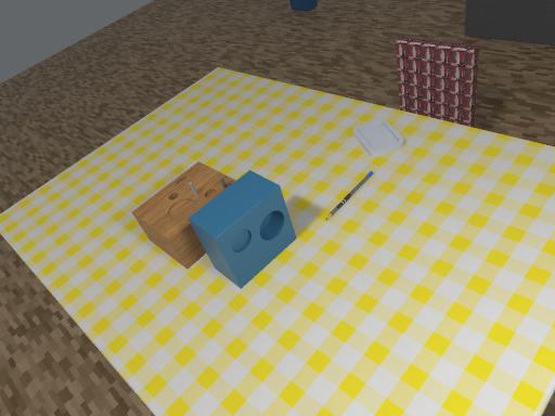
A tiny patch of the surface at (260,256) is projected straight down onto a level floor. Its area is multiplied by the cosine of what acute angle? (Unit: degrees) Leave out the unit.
90
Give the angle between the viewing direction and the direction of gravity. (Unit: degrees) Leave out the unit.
48
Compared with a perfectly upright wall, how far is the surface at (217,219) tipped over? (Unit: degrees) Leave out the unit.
90
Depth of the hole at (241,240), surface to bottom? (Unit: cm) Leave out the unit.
0.7
